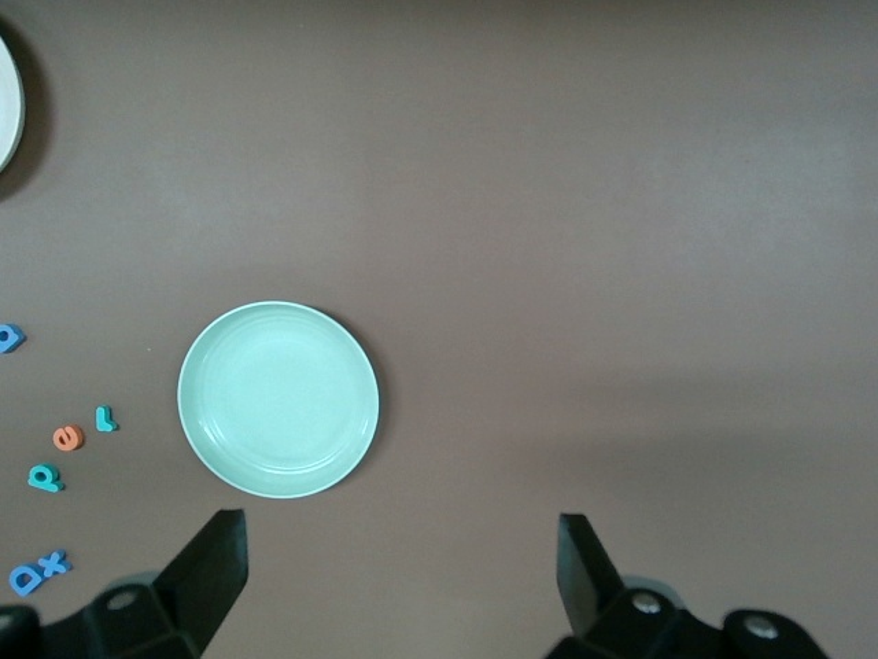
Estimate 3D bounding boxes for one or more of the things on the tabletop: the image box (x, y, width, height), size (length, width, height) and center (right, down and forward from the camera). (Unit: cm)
mint green plate: [177, 301, 202, 197], [19.4, 19.4, 2.0], [-16.0, 7.1, 53.7] cm

